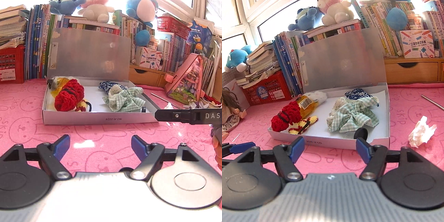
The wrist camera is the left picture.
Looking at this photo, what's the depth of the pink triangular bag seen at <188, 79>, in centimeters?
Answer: 49.6 centimeters
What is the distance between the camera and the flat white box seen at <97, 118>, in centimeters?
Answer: 26.5 centimeters
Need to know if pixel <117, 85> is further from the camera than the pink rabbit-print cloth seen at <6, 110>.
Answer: Yes
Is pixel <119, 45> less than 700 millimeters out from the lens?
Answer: Yes
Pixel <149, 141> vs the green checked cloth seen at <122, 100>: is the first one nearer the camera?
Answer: Yes
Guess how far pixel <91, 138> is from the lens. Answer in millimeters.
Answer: 238 millimeters
